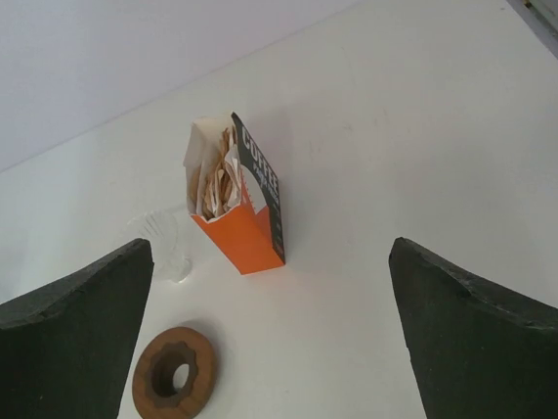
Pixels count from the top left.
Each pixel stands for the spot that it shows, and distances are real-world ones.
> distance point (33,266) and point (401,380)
23.3 inches.
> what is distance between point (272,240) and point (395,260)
12.0 inches.
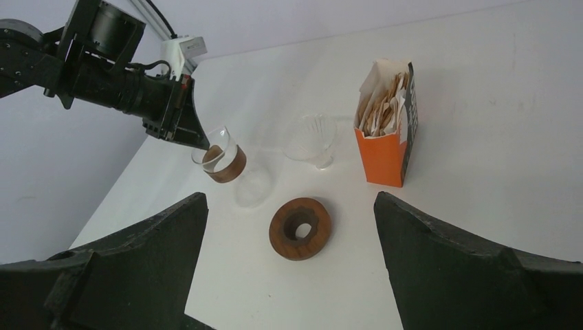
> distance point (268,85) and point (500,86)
19.5 inches.
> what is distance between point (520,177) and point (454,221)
4.0 inches.
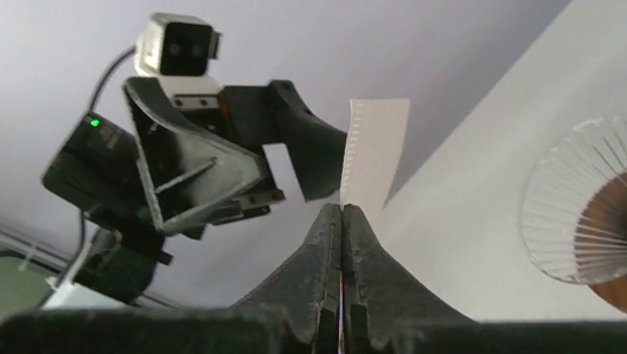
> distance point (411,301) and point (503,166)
23.4 inches.
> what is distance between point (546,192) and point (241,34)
20.7 inches.
